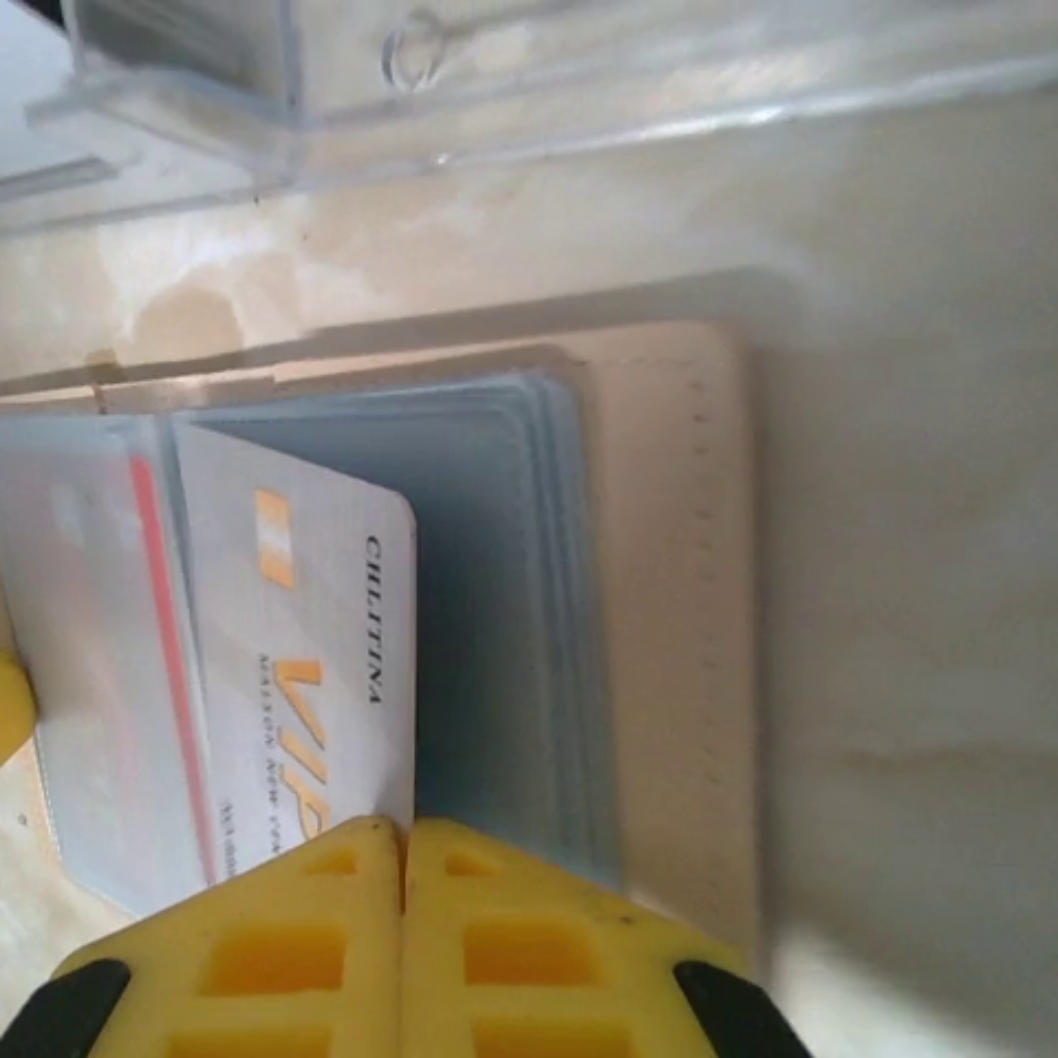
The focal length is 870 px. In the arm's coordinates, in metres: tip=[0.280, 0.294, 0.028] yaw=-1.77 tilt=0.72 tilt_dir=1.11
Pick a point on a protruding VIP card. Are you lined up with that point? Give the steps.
Protruding VIP card: at (303, 662)
Where the gripper would land if lowered vertically: (481, 810)
Gap right in the picture ≈ -0.023 m
Gap up in the picture ≈ 0.015 m
Picture right, in the arm's axes = (cos(yaw), sin(yaw)) = (cos(-1.77), sin(-1.77)) = (-0.198, -0.980)
Picture up, in the arm's axes = (-sin(yaw), cos(yaw)) = (0.980, -0.198)
Move = gap right × picture right + gap up × picture up = -0.023 × (-0.198, -0.980) + 0.015 × (0.980, -0.198) = (0.019, 0.020) m
New position = tip + move = (0.280, 0.294) + (0.019, 0.020) = (0.299, 0.314) m
Distance to move = √(0.019² + 0.020²) = 0.028 m
Lined up (within 0.02 m)? 0.028 ≥ 0.02, so no
